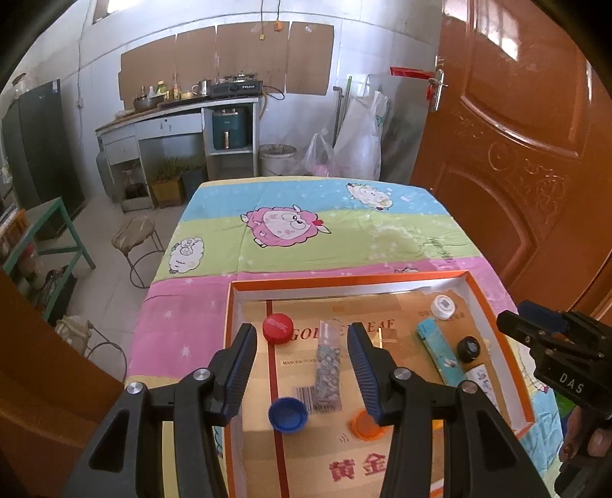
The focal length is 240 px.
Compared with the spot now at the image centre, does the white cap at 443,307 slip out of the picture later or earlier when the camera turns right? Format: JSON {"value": "later"}
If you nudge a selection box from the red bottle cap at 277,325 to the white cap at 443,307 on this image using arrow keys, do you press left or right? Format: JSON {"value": "right"}
